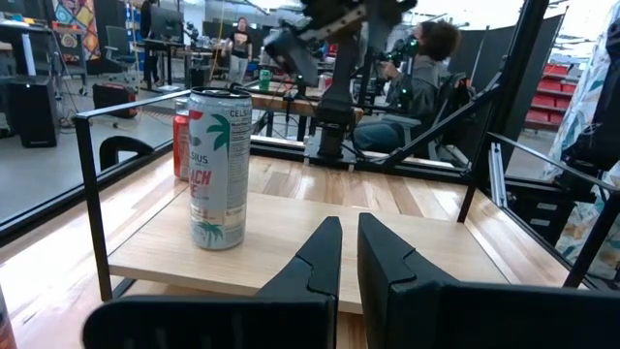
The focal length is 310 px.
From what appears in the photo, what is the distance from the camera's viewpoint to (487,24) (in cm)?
435.4

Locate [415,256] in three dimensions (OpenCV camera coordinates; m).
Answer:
(0.024, 0.018, 0.072)

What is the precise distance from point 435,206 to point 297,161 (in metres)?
0.33

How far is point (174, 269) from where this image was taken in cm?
28.6

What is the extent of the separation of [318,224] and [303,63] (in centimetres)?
20.1

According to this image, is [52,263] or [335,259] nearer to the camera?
[335,259]

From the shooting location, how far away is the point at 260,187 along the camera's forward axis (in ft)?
1.97

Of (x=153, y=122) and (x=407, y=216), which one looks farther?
(x=153, y=122)

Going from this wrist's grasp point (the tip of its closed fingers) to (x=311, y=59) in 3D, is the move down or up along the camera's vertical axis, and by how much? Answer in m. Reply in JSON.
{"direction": "up", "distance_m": 0.163}

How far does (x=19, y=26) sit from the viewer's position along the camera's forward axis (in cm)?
330.4

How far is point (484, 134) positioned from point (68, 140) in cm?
384.1

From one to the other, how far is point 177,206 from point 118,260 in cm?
11.2

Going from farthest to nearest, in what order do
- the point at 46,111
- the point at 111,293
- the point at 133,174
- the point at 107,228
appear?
1. the point at 46,111
2. the point at 133,174
3. the point at 107,228
4. the point at 111,293

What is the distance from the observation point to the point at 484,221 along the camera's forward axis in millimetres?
579

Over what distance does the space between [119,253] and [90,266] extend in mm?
79

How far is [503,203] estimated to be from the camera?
66.5 cm

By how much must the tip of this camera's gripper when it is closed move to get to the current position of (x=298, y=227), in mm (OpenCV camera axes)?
(-26, 43, 280)

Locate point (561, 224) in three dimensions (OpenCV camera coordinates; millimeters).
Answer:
(647, 123, 805)

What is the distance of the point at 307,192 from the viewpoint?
1.996 feet

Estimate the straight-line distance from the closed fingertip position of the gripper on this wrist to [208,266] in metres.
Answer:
0.23

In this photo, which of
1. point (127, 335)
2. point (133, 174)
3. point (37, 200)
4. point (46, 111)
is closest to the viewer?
point (127, 335)

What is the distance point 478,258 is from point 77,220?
1.683ft

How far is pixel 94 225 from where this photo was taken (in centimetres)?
26.7

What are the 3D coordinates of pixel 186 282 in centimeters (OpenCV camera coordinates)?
(-11.3, 9.5, 28.1)

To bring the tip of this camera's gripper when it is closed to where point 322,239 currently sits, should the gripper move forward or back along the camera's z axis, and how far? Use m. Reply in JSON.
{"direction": "back", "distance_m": 0.026}

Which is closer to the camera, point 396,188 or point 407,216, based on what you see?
point 407,216

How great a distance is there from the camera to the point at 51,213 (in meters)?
0.41
